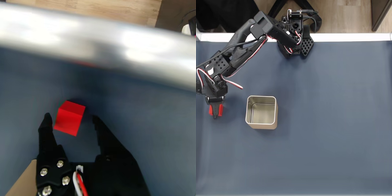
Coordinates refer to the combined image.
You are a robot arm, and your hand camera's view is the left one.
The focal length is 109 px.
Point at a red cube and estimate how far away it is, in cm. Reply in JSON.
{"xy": [68, 118], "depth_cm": 12.6}
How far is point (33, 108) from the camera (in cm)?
15.8
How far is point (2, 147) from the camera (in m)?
0.173
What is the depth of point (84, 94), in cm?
14.5
